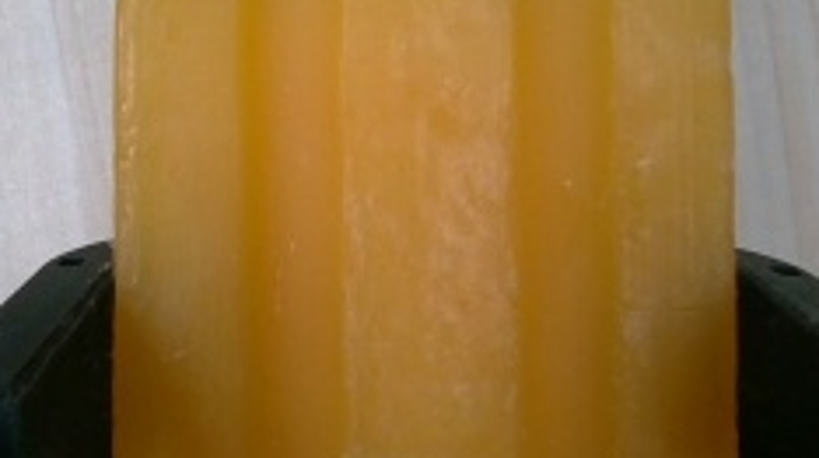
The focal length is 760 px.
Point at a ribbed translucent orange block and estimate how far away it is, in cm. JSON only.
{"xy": [425, 393], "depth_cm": 7.5}
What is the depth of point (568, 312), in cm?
7.6
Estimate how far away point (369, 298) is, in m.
0.076
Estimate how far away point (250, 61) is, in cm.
7.8
